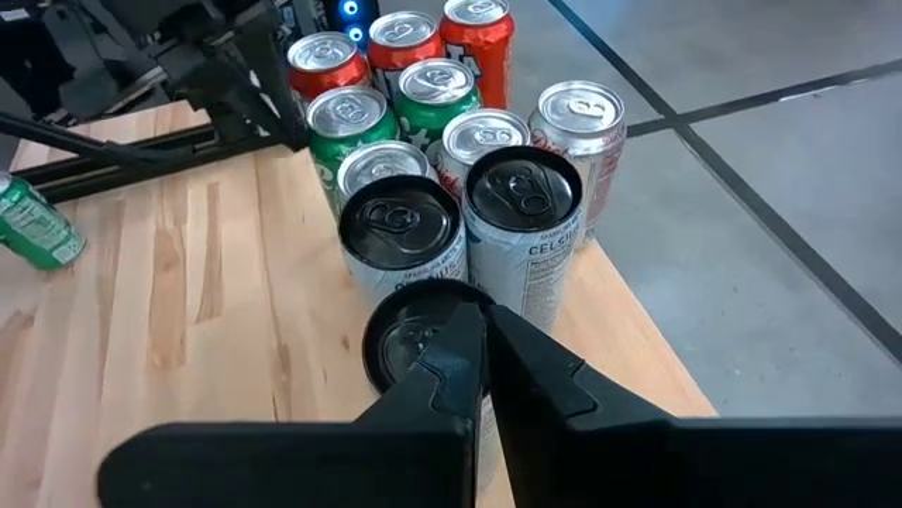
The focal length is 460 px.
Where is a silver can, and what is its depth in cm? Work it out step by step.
Pixel: (524, 182)
Edges: (465, 221), (574, 248)
Size in pixels = sqrt((574 - 465)**2 + (248 - 221)**2) = 112 px
Real size ~ 5.3 cm
Distance from the camera = focal length * real size / size in pixels = 460 * 5.3 / 112 = 21.8 cm
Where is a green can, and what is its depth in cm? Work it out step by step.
Pixel: (353, 120)
Edges: (315, 159), (398, 132)
Size in pixels = sqrt((398 - 315)**2 + (159 - 132)**2) = 87 px
Real size ~ 5.9 cm
Distance from the camera = focal length * real size / size in pixels = 460 * 5.9 / 87 = 31.2 cm
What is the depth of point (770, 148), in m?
1.79
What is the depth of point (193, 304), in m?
0.54
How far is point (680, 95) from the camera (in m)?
2.02
